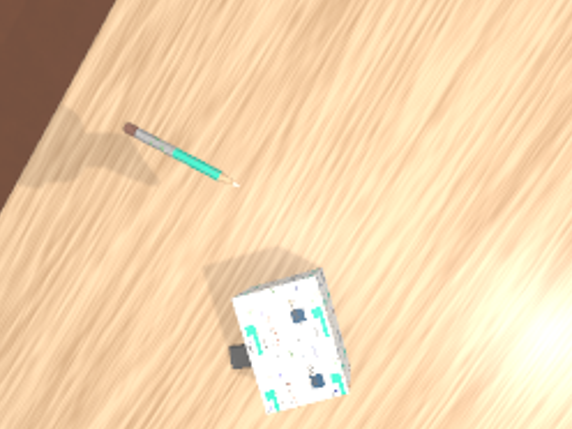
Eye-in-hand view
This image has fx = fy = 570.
Q1. I want to know how far the pencil near 178,153 is from the camera. (in metres) A rough figure will do.
A1. 0.51 metres

Q2. am i right that the box near 294,340 is further from camera than the block near 238,356
Yes or no?
A2. No

Q3. Give me the depth of pixel 349,220. (in metres) A rough figure will do.
A3. 0.50 metres

Q4. What's the distance from my viewpoint to pixel 397,70, in metres? A rough figure will do.
A4. 0.50 metres

Q5. Estimate how far from the lens pixel 363,252 is. (in metres) A rough figure will do.
A5. 0.50 metres

Q6. Estimate the camera's range to pixel 439,95. (in metres) A rough figure will do.
A6. 0.49 metres

Q7. How far off is pixel 467,98 from whoever took this picture, in metres? A rough figure will do.
A7. 0.49 metres

